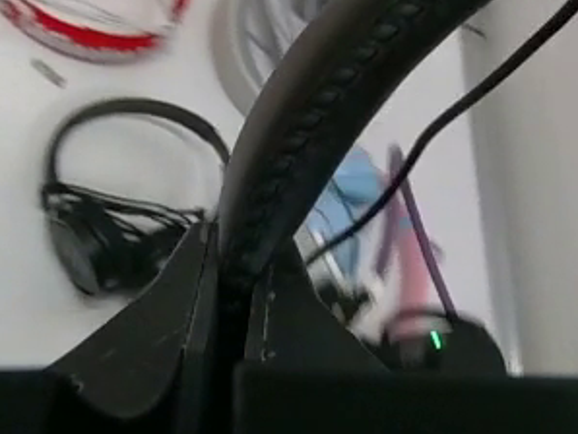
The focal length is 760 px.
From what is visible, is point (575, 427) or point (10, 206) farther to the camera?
point (10, 206)

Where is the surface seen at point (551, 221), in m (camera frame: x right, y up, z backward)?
(0.330, -0.005, -0.965)

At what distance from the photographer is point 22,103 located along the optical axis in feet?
1.95

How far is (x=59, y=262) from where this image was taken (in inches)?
23.01

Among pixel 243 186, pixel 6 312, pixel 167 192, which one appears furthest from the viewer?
pixel 167 192

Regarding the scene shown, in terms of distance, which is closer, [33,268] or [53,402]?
[53,402]

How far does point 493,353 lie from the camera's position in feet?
1.40

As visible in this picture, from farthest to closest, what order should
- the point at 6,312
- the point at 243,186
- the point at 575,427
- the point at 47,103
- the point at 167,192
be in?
1. the point at 167,192
2. the point at 47,103
3. the point at 6,312
4. the point at 243,186
5. the point at 575,427

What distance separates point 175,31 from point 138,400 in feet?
2.21

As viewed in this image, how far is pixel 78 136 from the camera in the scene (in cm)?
62.0

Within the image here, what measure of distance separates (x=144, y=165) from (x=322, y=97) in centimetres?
56.6

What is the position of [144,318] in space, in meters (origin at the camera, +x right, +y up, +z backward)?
(-0.018, -0.013, -0.098)

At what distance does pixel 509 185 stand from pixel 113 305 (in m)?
0.58

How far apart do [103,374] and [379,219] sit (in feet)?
2.44

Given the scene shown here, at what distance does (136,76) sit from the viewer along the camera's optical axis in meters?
0.67

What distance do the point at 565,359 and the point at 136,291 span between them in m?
0.57

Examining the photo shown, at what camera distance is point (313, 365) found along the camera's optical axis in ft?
0.28

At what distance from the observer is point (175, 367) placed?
0.08 m

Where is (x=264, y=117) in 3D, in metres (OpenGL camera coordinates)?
(-0.003, 0.014, -0.106)

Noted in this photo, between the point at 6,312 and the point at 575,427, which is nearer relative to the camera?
the point at 575,427

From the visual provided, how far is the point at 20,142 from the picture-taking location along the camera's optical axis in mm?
587

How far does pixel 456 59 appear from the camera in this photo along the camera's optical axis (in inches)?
38.78

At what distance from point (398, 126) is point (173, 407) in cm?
82.7
